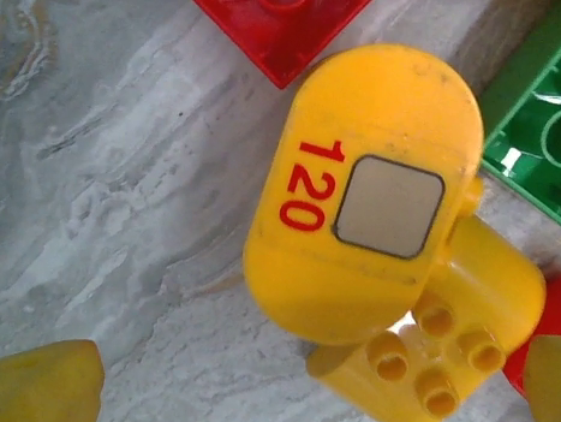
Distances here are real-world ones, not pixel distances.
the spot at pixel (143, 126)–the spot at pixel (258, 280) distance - 5.3 cm.
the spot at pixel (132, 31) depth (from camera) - 11.5 cm.
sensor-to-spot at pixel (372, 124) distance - 8.8 cm.
